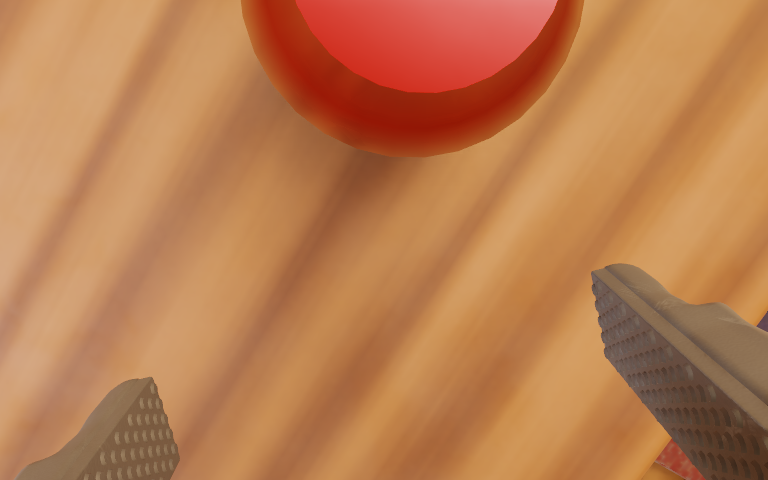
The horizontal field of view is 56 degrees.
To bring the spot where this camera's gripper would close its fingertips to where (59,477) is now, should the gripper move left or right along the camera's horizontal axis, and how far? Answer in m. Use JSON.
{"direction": "left", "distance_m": 0.060}

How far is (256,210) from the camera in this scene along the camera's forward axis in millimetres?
302

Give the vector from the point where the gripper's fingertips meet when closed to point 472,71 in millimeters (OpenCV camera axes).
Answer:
(15, -59, -66)

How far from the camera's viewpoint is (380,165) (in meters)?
0.298

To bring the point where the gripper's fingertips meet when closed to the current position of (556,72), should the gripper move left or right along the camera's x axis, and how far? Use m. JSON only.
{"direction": "right", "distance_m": 0.039}

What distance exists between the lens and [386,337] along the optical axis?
315 millimetres

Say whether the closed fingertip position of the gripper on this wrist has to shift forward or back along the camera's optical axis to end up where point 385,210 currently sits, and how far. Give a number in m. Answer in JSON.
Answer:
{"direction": "forward", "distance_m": 0.120}

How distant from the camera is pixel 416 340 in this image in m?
0.316

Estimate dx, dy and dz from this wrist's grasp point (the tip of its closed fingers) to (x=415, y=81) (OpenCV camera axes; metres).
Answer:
(0.006, -0.057, -0.066)

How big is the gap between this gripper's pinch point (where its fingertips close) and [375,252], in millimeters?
126

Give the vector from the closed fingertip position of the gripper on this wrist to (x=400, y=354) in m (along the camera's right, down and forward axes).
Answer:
(0.008, 0.018, 0.134)

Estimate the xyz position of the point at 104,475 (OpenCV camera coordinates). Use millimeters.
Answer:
(-56, 47, 145)

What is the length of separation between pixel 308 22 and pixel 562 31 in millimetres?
59

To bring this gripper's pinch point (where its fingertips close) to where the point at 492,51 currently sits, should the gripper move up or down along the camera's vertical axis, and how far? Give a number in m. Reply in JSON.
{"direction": "up", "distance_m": 0.062}

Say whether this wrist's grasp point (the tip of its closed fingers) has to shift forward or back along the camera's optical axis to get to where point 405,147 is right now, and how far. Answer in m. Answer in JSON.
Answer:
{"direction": "back", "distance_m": 0.022}

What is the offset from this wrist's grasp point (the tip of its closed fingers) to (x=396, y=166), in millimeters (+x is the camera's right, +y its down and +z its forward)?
(6, -62, 115)

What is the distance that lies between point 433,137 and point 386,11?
0.044m

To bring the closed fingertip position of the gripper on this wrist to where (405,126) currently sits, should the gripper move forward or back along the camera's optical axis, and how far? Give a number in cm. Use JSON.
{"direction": "back", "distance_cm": 3.5}

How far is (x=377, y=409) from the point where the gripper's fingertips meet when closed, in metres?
0.146

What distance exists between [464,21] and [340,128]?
0.165 feet
